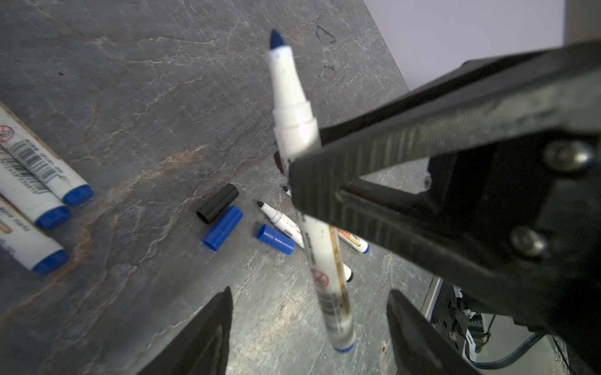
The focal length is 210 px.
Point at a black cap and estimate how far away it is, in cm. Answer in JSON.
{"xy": [220, 201], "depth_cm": 16.9}
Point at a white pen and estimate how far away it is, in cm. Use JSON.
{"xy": [297, 130], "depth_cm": 6.1}
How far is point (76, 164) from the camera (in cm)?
13.6
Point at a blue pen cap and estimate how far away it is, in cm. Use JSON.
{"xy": [55, 216], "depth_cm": 11.7}
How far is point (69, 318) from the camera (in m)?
0.117
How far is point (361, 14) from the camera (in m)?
0.470
